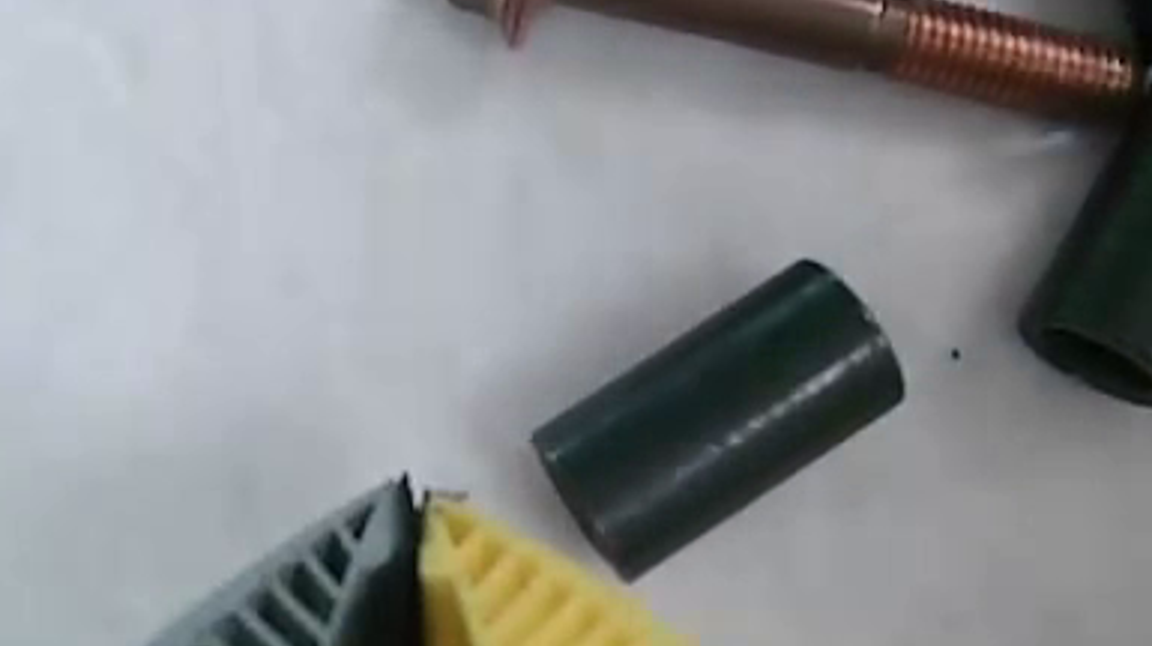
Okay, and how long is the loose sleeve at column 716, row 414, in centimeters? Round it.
Estimated 4 cm.
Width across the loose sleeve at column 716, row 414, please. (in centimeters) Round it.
Close to 2 cm.
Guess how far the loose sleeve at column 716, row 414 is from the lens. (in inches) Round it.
Somewhere near 5 in.
